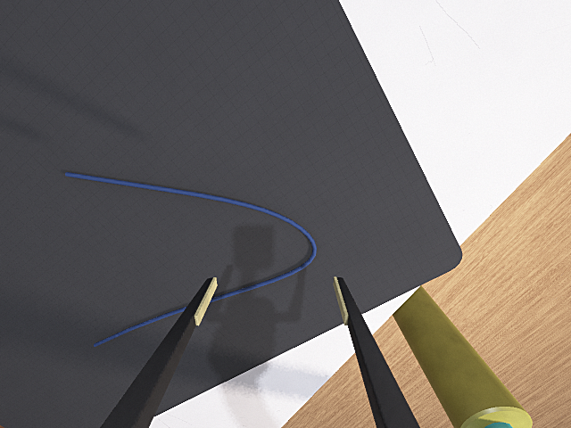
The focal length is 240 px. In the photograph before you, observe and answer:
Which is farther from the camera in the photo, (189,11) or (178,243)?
(178,243)

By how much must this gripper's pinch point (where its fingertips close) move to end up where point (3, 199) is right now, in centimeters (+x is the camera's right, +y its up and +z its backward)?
(-26.5, 5.3, -9.0)

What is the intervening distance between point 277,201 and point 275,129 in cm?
6.4

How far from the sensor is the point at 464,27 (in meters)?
0.179

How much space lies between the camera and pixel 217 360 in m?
0.299

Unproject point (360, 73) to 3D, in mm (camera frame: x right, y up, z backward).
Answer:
(60, 111, -189)

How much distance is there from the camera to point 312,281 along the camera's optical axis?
257 mm

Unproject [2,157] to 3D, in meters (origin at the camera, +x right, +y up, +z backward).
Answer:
(-0.256, 0.051, -0.216)

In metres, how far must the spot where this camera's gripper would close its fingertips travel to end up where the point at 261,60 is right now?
0.167

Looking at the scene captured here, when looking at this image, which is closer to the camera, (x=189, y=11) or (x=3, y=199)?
(x=189, y=11)

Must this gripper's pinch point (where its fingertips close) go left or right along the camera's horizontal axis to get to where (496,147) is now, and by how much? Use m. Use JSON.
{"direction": "right", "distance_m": 0.190}

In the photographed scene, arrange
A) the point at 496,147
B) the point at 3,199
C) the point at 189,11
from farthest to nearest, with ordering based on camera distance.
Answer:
1. the point at 3,199
2. the point at 496,147
3. the point at 189,11

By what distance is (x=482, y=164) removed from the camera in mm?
213

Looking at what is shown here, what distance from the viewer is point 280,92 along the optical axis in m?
0.194

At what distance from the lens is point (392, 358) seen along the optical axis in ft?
4.105

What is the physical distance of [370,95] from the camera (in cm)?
19.4

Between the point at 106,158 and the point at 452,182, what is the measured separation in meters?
0.315

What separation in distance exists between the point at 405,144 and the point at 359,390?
1569 mm

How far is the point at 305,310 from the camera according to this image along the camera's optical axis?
0.270m

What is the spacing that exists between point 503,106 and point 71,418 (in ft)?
2.084

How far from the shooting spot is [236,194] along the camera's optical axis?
225 mm

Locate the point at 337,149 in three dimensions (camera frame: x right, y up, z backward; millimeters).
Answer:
(46, 57, -209)

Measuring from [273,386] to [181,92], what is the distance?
355 millimetres

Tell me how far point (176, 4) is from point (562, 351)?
2.009 m

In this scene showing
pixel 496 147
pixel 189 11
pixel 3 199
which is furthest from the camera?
pixel 3 199
